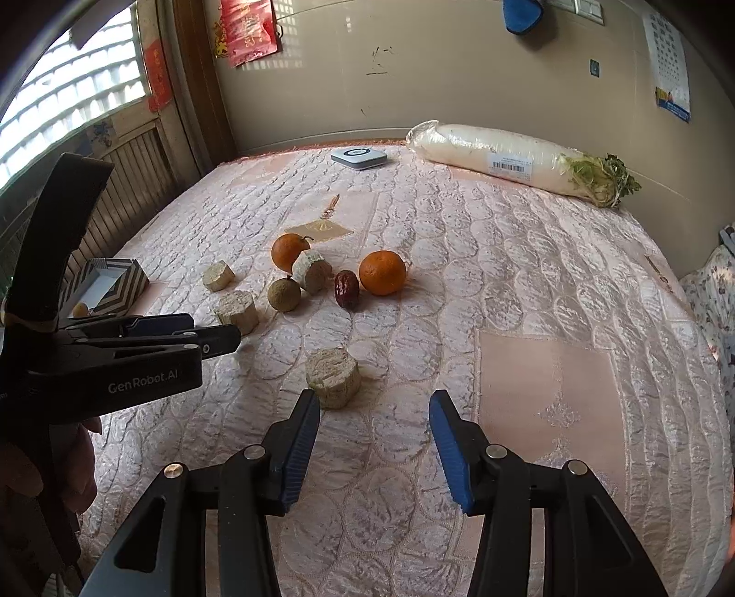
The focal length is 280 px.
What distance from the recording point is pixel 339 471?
0.12m

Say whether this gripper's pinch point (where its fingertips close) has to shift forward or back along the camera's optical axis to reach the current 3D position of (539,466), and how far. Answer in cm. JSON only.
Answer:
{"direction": "back", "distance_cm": 6.2}

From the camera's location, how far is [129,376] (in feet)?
0.25

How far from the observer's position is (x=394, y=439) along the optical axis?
13.3 cm

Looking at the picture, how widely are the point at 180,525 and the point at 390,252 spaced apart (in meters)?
0.19

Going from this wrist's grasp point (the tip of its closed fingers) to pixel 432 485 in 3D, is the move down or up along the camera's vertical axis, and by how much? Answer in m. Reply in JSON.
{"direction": "down", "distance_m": 0.038}

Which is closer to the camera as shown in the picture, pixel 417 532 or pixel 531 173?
pixel 417 532

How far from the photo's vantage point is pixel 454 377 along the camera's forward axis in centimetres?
15.1

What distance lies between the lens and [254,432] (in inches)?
5.57

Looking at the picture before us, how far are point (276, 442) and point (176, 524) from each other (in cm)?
4.3

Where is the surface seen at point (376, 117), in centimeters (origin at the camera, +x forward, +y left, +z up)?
(58.2, -1.9, 53.6)

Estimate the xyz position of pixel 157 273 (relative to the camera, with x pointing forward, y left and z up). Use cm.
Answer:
(26.8, 25.6, 6.4)

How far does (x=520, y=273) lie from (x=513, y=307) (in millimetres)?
42

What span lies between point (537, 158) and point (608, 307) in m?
0.22

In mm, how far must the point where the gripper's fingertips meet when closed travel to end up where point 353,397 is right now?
24

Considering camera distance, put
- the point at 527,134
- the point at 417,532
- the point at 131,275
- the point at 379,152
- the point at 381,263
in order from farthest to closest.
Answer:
the point at 527,134 > the point at 379,152 > the point at 131,275 > the point at 381,263 > the point at 417,532

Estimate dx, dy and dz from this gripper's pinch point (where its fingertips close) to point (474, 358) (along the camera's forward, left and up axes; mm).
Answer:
(28, -61, 17)

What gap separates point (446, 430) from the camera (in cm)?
9.2

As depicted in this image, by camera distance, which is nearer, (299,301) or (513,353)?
(513,353)

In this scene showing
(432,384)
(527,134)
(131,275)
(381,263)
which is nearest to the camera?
(432,384)

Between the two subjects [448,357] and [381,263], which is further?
[381,263]

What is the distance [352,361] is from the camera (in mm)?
150

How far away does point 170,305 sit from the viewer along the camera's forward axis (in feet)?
0.73

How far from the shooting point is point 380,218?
0.882 feet

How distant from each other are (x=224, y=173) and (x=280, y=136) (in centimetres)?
27.3

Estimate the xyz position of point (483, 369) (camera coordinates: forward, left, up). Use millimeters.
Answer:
(152, -66, -25)

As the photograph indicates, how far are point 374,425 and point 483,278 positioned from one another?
0.14 metres
